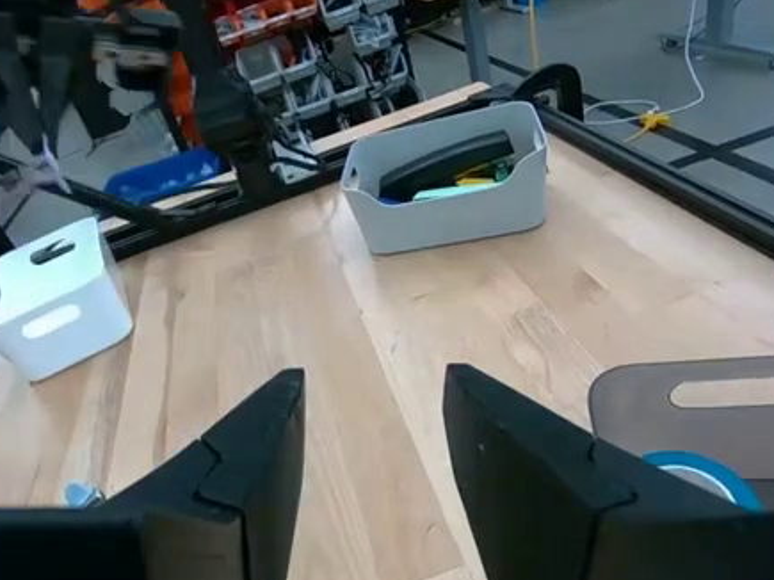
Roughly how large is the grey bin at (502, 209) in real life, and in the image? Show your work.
Real span ≈ 18.2 cm
Edges: (349, 206), (544, 159)
Span in pixels = sqrt((544 - 349)^2 + (206 - 159)^2) = 201 px
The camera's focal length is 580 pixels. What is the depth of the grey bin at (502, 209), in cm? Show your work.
Depth = focal length * real span / span in pixels = 580 * 18.2 / 201 = 52.5 cm
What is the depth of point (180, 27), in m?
0.357
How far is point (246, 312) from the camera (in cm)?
59.0
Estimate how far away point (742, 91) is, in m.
2.405
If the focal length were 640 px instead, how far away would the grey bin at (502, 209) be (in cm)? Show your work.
Depth = focal length * real span / span in pixels = 640 * 18.2 / 201 = 58.0 cm
